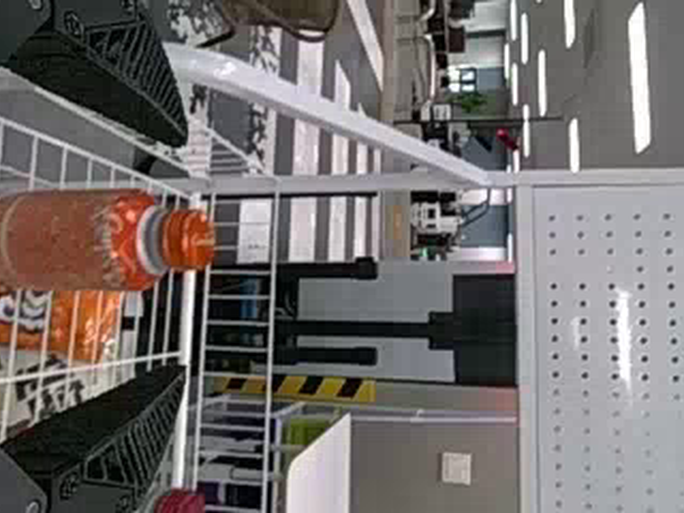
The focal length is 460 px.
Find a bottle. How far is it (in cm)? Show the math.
Pixel: (69, 240)
Edges: (98, 191), (98, 289)
Apparent size = 289 − 191 = 98 px
Physical size ≈ 5.8 cm
Distance from the camera = focal length × physical size / apparent size = 460 × 5.8 / 98 = 27.2 cm
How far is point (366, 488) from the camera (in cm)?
205.7
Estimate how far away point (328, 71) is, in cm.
415.1
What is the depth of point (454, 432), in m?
1.990
